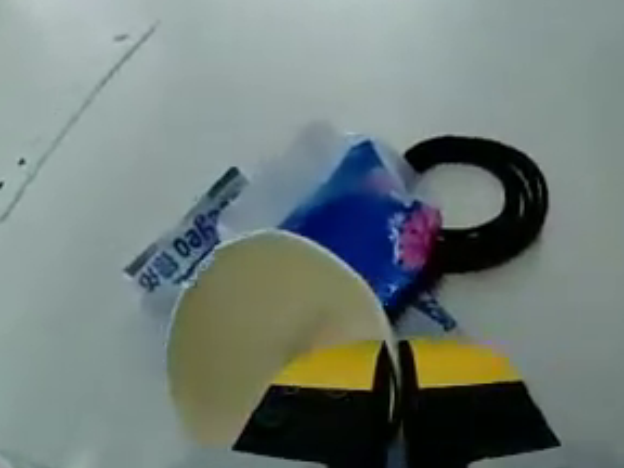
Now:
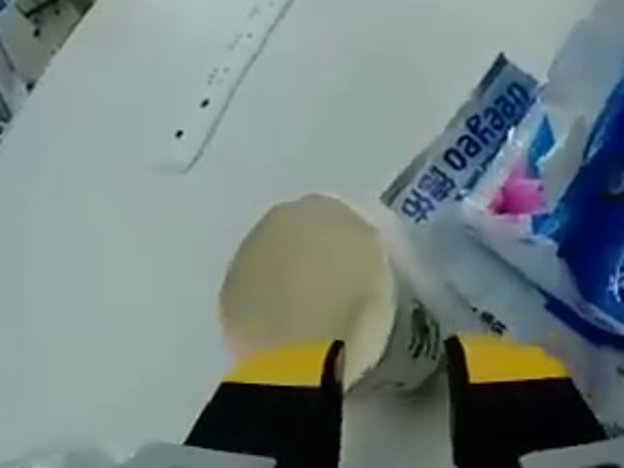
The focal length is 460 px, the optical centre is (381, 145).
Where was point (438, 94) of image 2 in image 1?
[192, 189]
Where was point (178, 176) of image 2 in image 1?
out of view
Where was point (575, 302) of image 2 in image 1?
hidden
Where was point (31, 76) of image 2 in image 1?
out of view
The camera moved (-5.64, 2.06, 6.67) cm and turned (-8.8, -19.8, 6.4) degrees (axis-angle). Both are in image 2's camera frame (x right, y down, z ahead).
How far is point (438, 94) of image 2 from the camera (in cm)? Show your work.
Same point in image 1: (192, 189)
Lens distortion: too large to triangulate
Estimated depth: about 27.5 cm
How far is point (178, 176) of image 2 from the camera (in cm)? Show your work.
Same point in image 1: out of view, so can't triangulate
Estimated depth: about 33.0 cm
